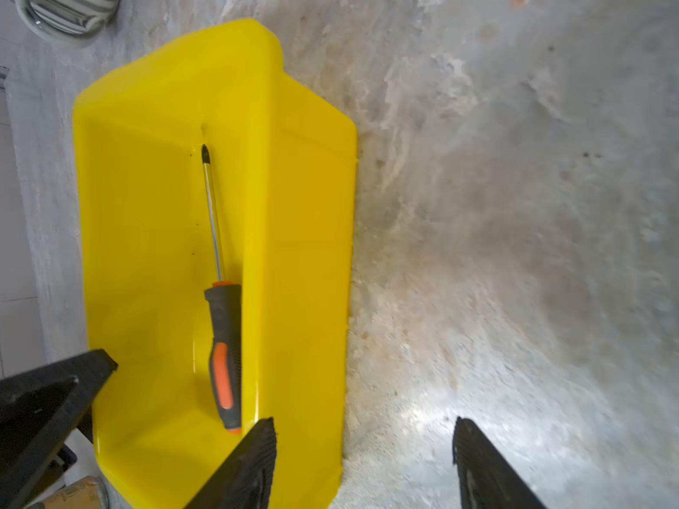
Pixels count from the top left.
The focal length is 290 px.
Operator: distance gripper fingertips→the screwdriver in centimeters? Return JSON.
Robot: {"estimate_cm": 13.8}
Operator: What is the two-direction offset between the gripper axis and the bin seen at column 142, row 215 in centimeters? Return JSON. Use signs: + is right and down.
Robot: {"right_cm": -16.6, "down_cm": -1.8}
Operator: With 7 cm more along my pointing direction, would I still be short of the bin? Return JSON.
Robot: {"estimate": true}
